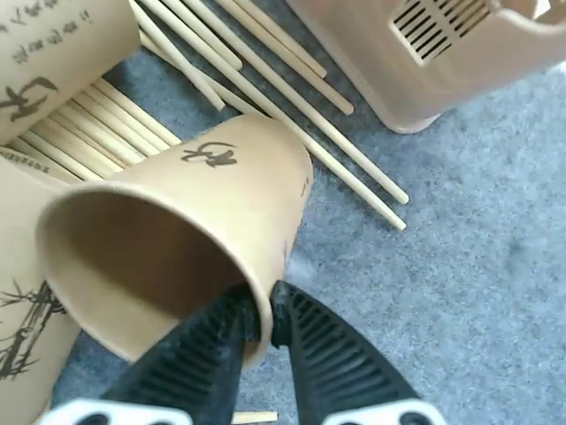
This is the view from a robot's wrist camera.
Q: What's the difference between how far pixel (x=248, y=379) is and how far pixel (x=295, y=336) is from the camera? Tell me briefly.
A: Pixel (x=248, y=379) sits deeper in the scene than pixel (x=295, y=336), by 10.4cm.
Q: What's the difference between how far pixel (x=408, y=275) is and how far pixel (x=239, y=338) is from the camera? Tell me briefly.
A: Pixel (x=408, y=275) sits deeper in the scene than pixel (x=239, y=338), by 11.4cm.
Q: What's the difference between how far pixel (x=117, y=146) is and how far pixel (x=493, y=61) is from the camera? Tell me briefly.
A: Pixel (x=117, y=146) sits deeper in the scene than pixel (x=493, y=61), by 6.0cm.
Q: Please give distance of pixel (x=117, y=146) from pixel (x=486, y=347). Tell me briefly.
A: Going straight from pixel (x=117, y=146) to pixel (x=486, y=347) covers 22.2cm.
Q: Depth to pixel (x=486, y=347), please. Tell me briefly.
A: The camera sees pixel (x=486, y=347) at a depth of 22.5cm.
